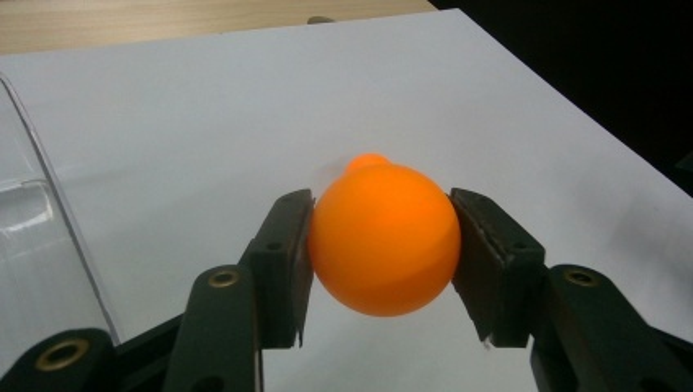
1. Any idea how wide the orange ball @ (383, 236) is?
3.3 centimetres
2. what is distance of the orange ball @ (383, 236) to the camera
Maybe 7.0 centimetres.
